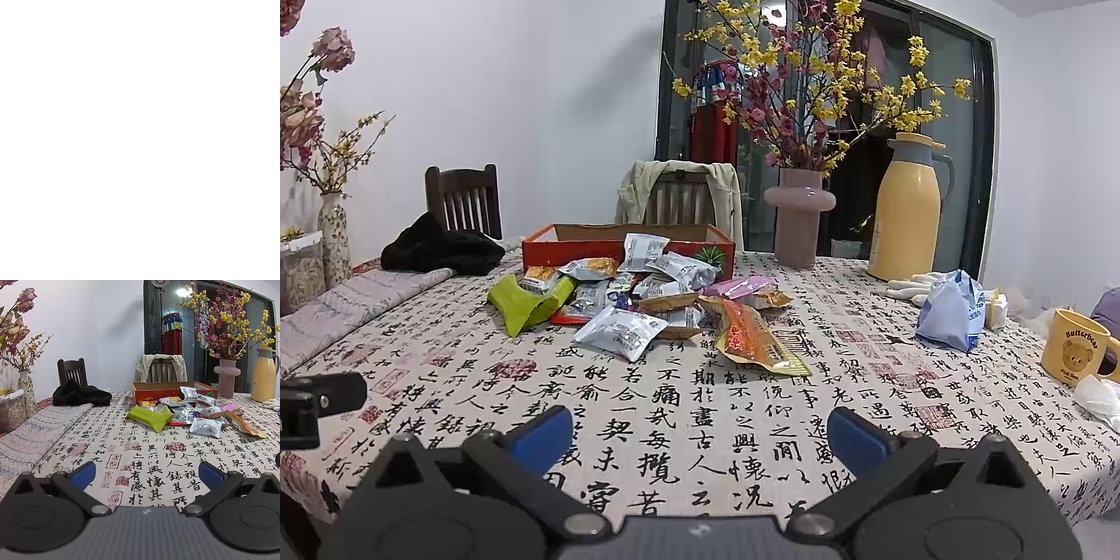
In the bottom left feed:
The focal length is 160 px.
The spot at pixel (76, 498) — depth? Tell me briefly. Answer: Maybe 6.5 cm.
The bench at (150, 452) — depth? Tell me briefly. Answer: Maybe 31.3 cm.
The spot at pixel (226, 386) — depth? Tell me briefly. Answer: Maybe 73.4 cm.
